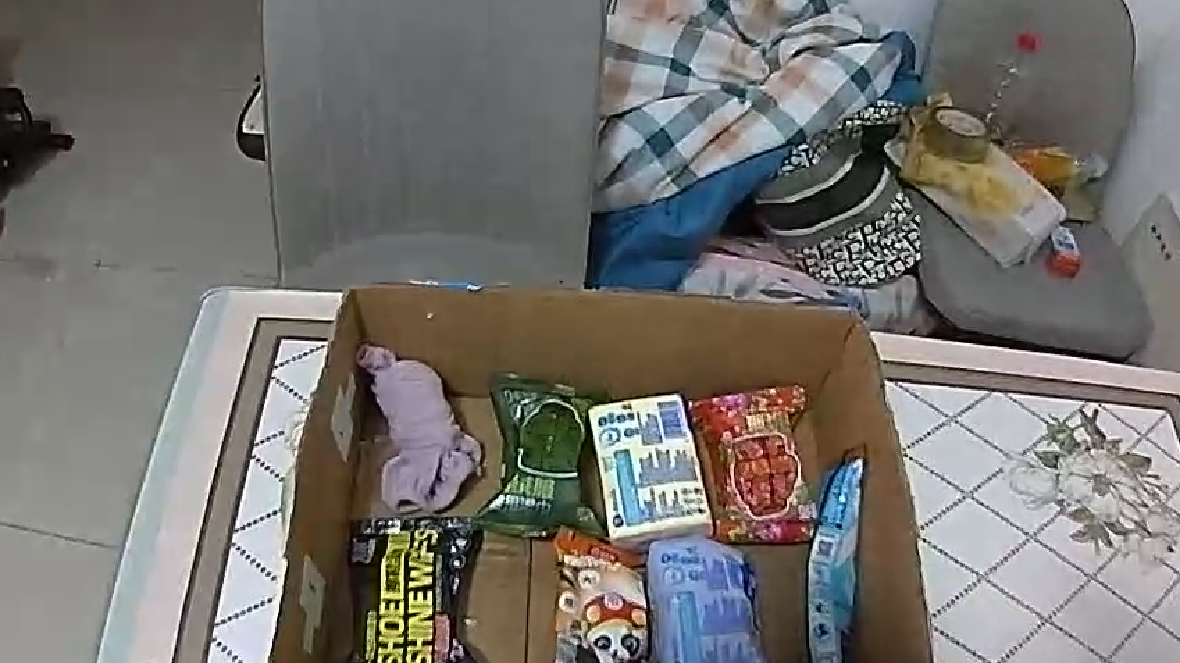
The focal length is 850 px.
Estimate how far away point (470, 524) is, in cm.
52.5
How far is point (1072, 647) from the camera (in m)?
0.506
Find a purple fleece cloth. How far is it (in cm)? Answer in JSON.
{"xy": [428, 469], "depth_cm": 51.4}
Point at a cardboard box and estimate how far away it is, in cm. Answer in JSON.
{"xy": [613, 344], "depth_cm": 53.8}
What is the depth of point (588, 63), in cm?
84.8
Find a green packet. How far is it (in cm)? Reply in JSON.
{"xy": [544, 419], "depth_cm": 52.9}
